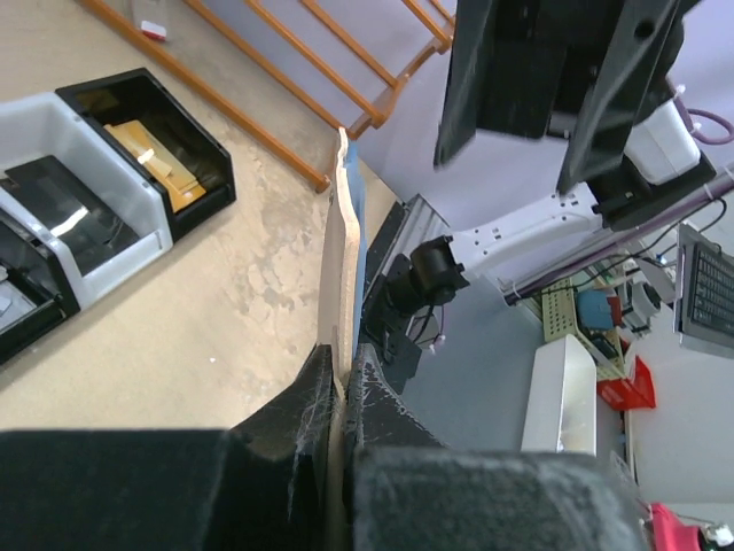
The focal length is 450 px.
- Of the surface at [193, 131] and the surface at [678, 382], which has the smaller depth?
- the surface at [193, 131]
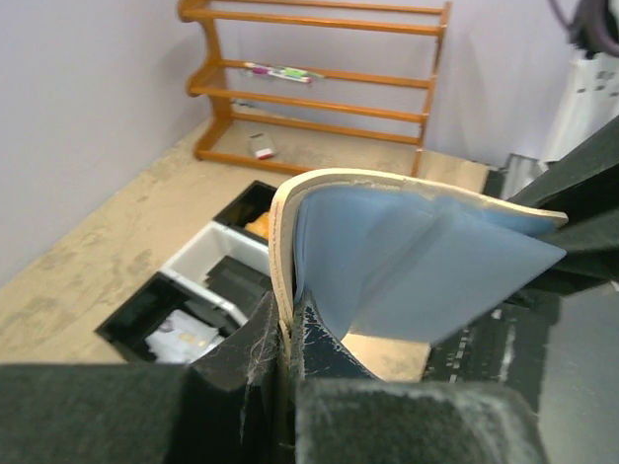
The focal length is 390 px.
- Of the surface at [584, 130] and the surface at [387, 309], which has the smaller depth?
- the surface at [387, 309]
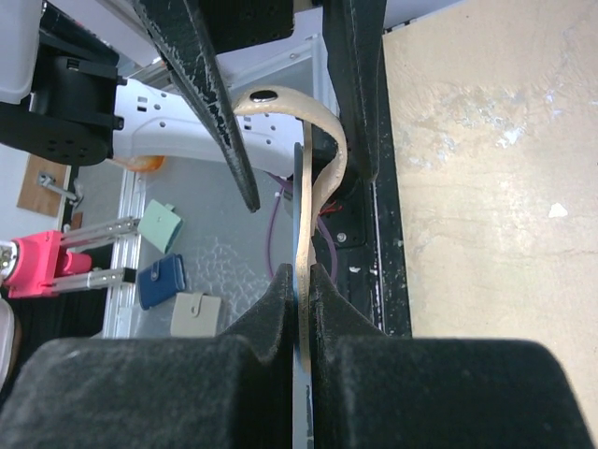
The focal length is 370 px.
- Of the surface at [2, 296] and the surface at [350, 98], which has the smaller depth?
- the surface at [350, 98]
